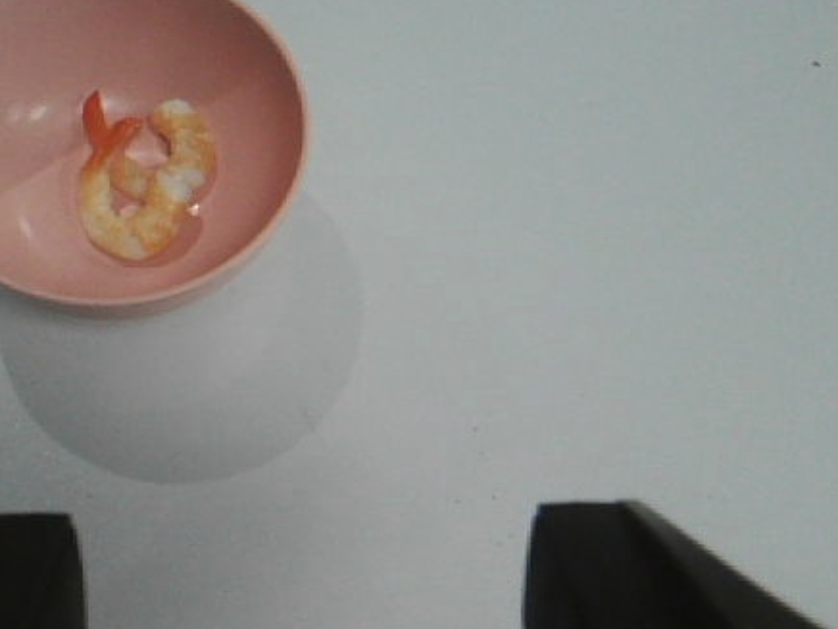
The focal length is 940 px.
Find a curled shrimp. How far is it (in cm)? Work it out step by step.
Location: (131, 233)
Opposite edges: (82, 175), (207, 181)
Size in pixels = sqrt((207 - 82)**2 + (181 - 175)**2) = 125 px
Actual size ~ 4.8 cm
Distance from the camera = focal length * actual size / size in pixels = 940 * 4.8 / 125 = 36.1 cm
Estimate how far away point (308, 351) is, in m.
0.356
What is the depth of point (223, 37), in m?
0.351
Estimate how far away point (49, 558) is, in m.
0.097
